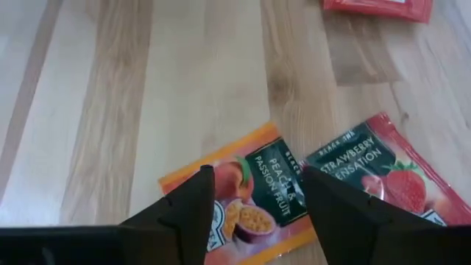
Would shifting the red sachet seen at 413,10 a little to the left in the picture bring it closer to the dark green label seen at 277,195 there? yes
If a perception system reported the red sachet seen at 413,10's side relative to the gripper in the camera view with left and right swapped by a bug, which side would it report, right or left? left
